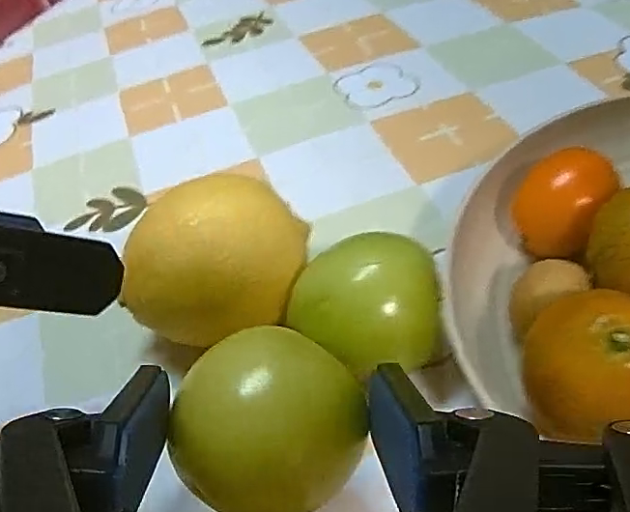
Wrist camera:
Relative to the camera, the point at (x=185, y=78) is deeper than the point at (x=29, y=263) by 25.6 centimetres.
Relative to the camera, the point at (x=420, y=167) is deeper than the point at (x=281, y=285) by 8.0 centimetres.
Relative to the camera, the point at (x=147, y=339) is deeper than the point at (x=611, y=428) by 17.0 centimetres.
